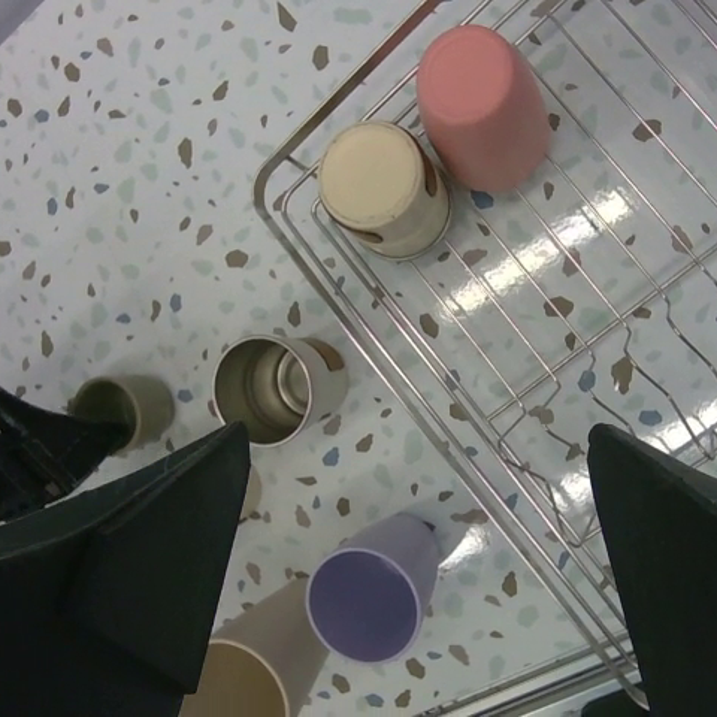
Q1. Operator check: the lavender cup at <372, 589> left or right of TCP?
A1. left

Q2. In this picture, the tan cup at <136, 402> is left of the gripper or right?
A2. left

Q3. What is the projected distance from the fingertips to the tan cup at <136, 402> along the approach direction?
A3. 195 millimeters

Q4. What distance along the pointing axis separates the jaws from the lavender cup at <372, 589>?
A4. 69 millimeters

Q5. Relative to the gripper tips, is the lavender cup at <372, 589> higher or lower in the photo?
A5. lower

